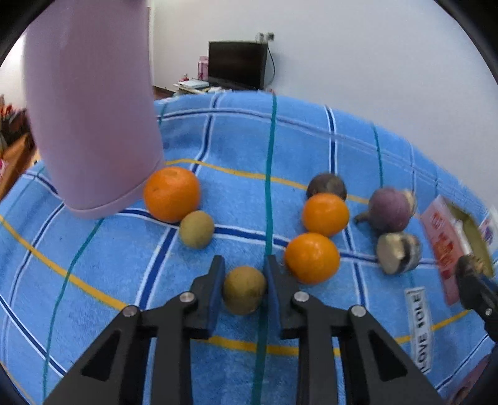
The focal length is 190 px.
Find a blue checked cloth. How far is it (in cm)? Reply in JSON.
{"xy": [280, 140], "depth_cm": 21.2}
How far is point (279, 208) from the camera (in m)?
0.172
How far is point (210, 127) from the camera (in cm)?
21.8
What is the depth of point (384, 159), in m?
0.215
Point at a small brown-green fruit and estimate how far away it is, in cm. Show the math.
Location: (244, 290)
Edges: (223, 284), (262, 297)
Span in pixels = sqrt((262 - 223)**2 + (297 - 284)**2) = 41 px
Real span ~ 2.3 cm
Distance from the camera = focal length * real span / span in pixels = 190 * 2.3 / 41 = 10.7 cm
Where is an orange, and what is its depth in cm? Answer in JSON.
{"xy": [312, 258], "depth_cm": 11.4}
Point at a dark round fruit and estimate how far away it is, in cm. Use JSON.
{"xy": [326, 186], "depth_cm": 17.2}
